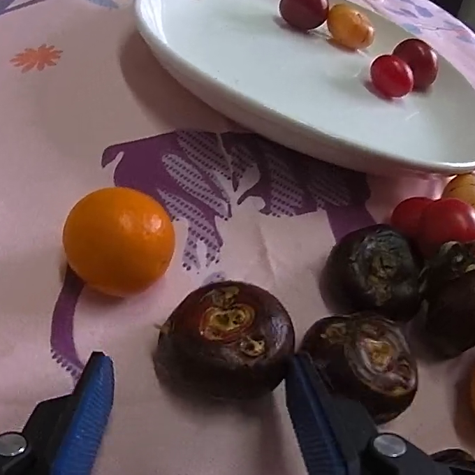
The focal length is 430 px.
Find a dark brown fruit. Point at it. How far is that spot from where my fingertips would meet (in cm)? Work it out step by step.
Where the fingertips would meet: pixel (196, 369), depth ~ 13.1 cm
Dark brown fruit: pixel (228, 341), depth ~ 12.1 cm
Forward = object depth - fingertip depth = 12.1 - 13.1 = -1.0 cm
Right of the fingertips ~ 0.9 cm
Down from the fingertips ~ -1.1 cm
Distance = sqrt(forward**2 + right**2 + down**2) = sqrt((-1.0)**2 + 0.9**2 + (-1.1)**2) = 1.7 cm
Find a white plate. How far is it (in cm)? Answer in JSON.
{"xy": [212, 28], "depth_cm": 27.6}
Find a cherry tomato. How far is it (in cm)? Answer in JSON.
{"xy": [391, 76], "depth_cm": 25.5}
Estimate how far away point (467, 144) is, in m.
0.234
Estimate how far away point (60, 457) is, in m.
0.076
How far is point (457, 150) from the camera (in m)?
0.234
